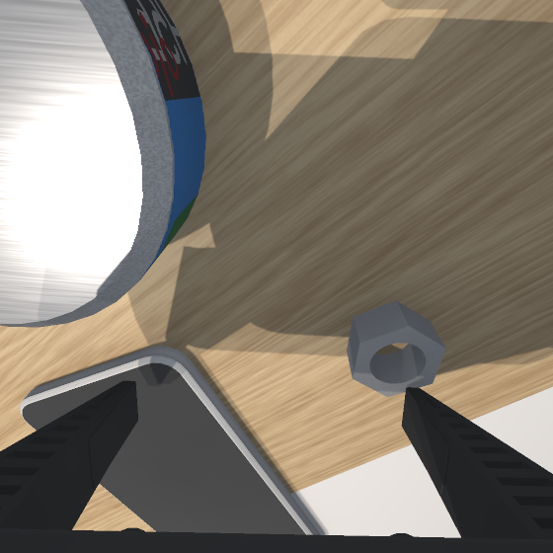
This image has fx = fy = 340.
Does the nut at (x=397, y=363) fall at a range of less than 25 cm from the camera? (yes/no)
yes
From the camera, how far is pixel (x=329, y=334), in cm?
I'd say 11.7 cm.
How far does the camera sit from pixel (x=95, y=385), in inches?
The camera is 4.8 in from pixel (x=95, y=385).
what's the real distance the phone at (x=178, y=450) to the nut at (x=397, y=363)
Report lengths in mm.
Just about 95 mm.
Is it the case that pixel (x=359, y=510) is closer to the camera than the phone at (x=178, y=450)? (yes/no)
no
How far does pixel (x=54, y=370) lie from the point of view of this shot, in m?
About 0.131 m from the camera.
